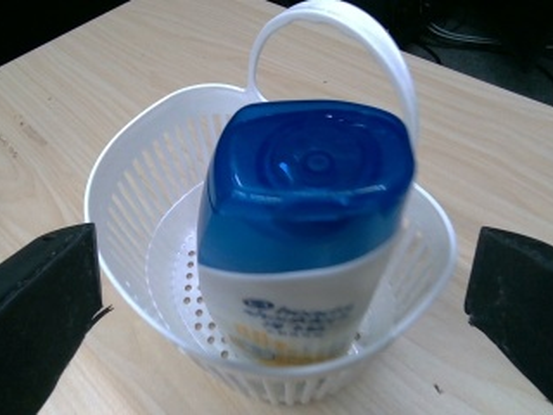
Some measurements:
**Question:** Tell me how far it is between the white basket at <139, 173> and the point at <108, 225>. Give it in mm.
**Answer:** 40

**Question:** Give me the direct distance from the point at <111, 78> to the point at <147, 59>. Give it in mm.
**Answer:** 44

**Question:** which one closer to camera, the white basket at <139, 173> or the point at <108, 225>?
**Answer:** point at <108, 225>

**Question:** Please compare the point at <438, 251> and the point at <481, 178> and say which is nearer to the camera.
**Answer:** point at <438, 251>

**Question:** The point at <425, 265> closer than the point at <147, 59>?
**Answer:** yes

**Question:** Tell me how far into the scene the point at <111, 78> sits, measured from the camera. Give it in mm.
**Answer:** 370

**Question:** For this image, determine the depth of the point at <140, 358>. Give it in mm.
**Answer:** 215

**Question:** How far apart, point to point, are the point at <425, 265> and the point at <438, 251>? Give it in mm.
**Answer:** 12

